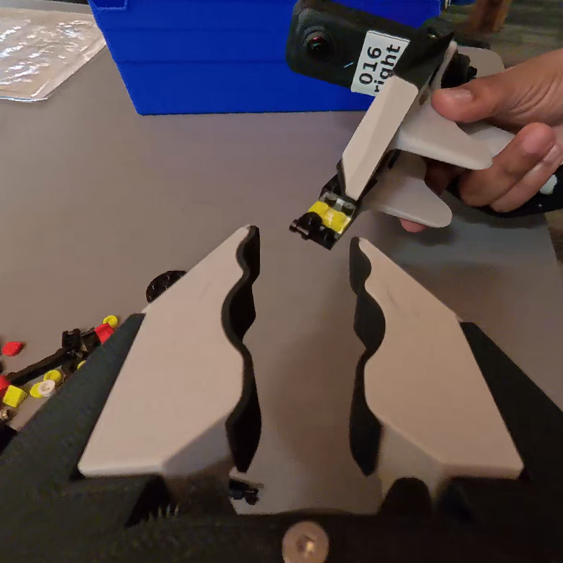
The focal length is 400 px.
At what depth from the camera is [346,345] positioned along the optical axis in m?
0.230

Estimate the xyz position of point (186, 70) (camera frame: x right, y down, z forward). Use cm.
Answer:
(-8.1, -18.7, 35.6)

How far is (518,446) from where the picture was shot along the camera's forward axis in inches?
2.50

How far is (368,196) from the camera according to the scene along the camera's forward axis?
0.630 ft

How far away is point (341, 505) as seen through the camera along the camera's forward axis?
0.179 meters

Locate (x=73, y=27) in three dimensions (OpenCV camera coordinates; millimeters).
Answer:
(-263, -328, 532)

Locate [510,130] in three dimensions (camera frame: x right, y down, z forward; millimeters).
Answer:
(133, -88, 217)

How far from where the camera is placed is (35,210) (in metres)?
0.312

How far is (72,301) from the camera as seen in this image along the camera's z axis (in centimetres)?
25.7

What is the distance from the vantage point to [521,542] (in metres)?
0.052

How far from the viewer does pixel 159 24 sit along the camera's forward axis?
0.324 metres

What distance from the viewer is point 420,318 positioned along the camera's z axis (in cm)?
9.2

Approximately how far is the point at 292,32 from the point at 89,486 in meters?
0.272
